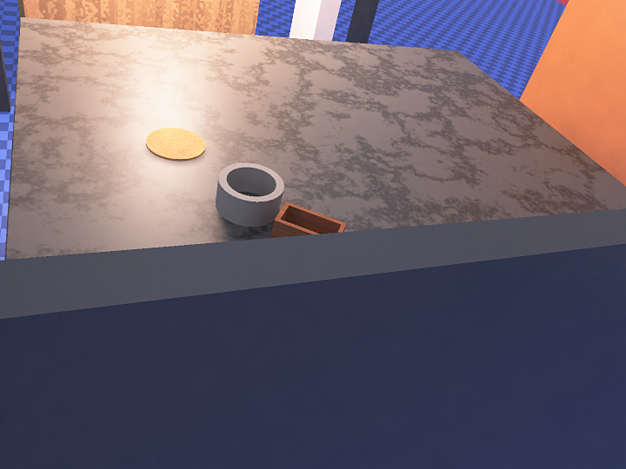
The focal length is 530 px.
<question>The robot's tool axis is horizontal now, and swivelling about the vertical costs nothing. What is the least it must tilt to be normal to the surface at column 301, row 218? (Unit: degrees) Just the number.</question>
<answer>0</answer>
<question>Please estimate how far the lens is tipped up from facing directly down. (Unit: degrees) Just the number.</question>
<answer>51</answer>
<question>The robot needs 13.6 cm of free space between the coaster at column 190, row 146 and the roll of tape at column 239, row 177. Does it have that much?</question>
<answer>no</answer>
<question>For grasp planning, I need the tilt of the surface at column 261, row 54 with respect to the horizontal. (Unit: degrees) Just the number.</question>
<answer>0</answer>
